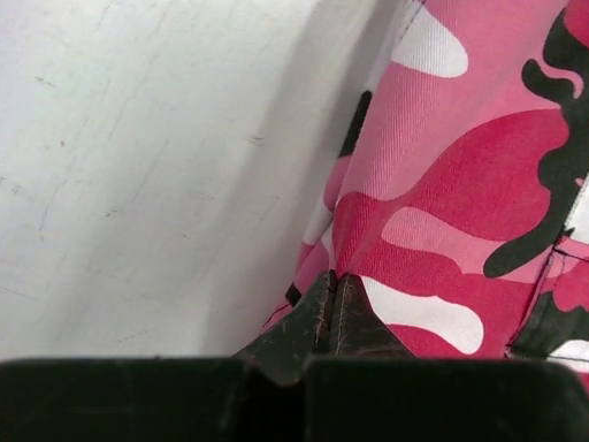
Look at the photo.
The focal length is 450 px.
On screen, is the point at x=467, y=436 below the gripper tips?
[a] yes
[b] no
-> a
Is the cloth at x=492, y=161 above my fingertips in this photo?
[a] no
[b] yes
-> b
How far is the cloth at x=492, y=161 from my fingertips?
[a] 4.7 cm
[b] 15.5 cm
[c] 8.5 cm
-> c
